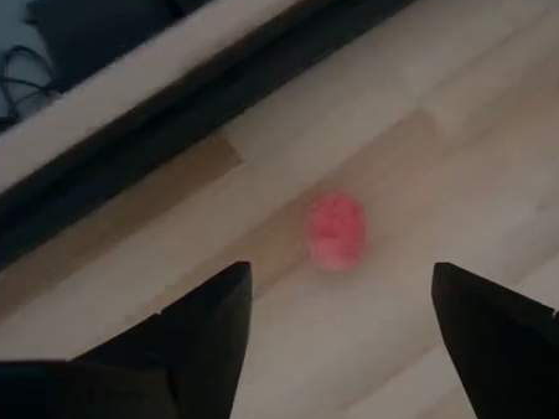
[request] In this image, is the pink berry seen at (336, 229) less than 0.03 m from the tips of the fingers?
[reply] No.
